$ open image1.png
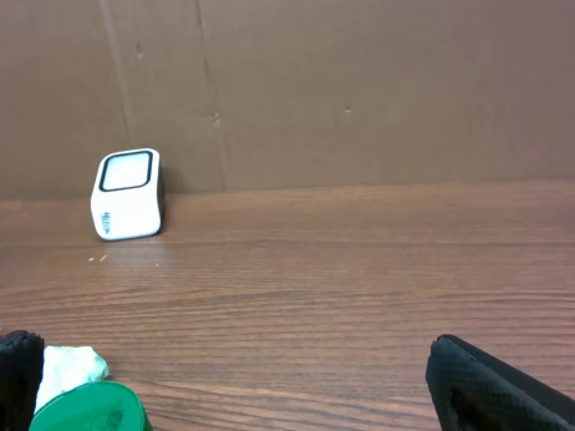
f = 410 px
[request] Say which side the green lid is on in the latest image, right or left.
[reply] left
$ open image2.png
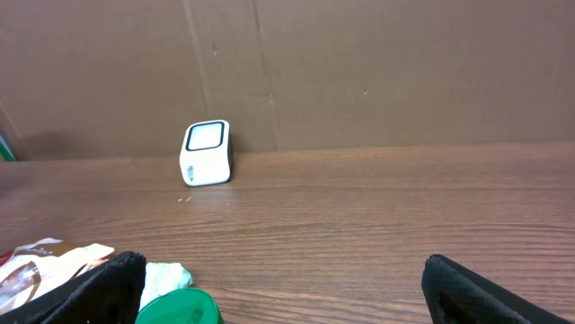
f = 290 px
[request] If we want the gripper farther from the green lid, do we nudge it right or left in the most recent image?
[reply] right
